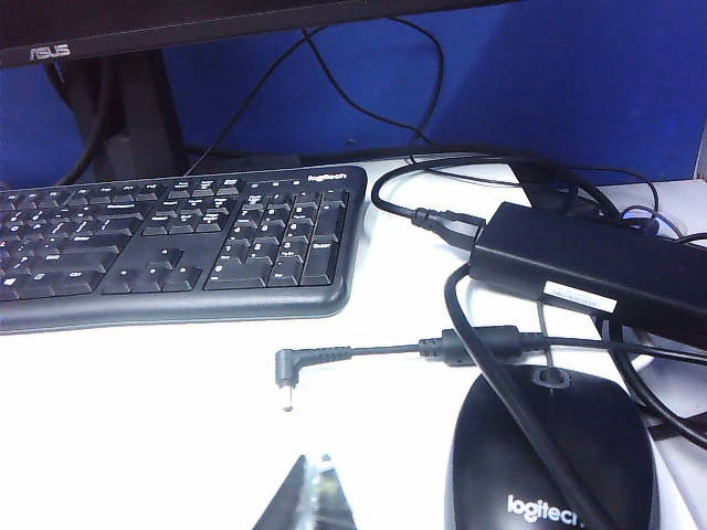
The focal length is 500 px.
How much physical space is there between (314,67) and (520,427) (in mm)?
396

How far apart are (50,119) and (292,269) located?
0.376 meters

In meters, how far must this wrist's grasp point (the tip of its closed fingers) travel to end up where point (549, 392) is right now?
0.115

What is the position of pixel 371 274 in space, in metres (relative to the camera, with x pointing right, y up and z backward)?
(0.007, -0.007, -0.317)

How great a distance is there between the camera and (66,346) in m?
0.291

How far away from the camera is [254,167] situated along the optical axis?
1.556 feet

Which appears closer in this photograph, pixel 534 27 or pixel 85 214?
pixel 85 214

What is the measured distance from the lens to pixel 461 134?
19.50 inches

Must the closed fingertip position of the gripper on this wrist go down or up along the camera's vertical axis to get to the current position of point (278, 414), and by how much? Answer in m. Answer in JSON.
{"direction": "down", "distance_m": 0.032}

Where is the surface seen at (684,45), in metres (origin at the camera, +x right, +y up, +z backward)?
(0.287, 0.193, -0.444)

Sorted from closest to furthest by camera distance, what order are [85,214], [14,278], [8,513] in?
[8,513] → [14,278] → [85,214]

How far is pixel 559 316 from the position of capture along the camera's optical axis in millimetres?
265

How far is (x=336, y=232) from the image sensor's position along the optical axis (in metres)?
0.316

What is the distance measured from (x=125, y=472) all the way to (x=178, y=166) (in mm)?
282

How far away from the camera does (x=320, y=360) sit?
244 mm

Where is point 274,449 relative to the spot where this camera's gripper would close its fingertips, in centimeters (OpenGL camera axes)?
(-2.7, -4.2, -11.8)

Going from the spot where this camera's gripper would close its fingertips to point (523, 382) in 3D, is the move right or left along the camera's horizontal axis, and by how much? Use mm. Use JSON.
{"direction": "right", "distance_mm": 70}

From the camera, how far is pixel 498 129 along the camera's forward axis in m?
0.491

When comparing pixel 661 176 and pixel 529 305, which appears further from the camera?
pixel 661 176

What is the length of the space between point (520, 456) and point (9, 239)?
0.368m

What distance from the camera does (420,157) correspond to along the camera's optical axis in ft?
1.590

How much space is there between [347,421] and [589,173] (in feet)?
1.339

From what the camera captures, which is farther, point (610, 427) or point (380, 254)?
point (380, 254)

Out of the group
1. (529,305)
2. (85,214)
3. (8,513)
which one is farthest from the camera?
(85,214)

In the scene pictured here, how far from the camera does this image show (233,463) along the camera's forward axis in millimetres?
211

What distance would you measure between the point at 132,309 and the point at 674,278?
0.959 feet

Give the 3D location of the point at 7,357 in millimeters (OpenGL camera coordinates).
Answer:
(-203, -54, -289)
